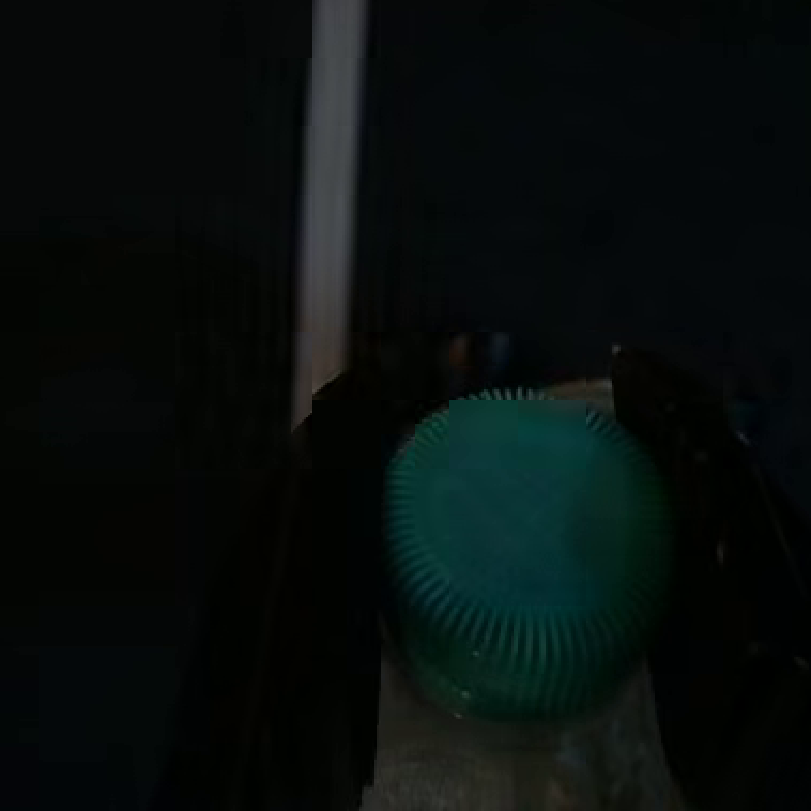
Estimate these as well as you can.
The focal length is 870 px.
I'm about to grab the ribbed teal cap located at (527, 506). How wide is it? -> Around 2.5 cm
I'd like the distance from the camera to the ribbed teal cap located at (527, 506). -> Around 7.9 cm
